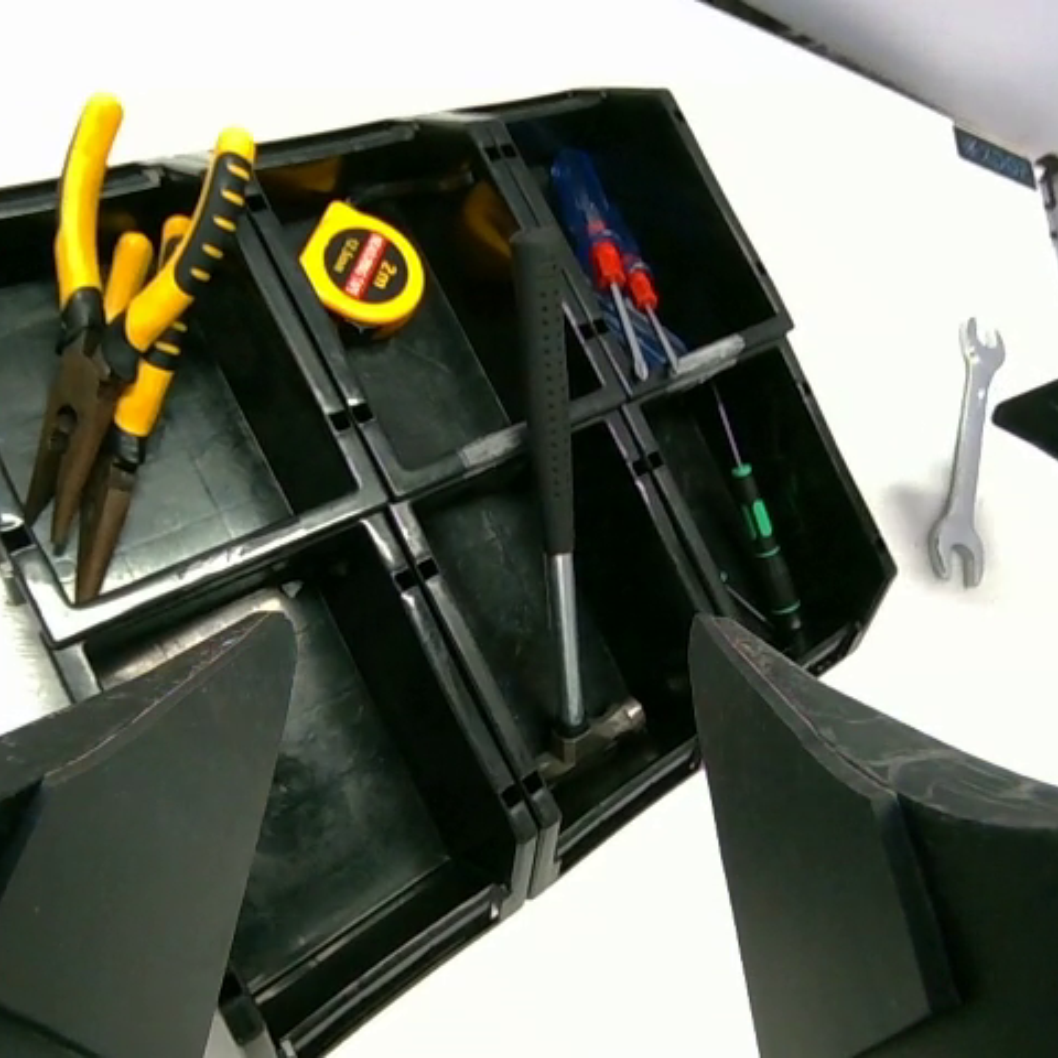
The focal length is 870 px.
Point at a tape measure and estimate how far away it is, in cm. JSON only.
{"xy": [362, 265], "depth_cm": 39.8}
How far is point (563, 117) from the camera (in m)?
0.46
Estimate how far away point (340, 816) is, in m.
0.36
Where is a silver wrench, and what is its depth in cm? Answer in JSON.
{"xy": [984, 351], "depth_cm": 65.1}
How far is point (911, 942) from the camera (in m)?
0.07
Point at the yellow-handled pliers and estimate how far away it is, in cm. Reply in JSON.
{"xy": [111, 329], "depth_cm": 30.7}
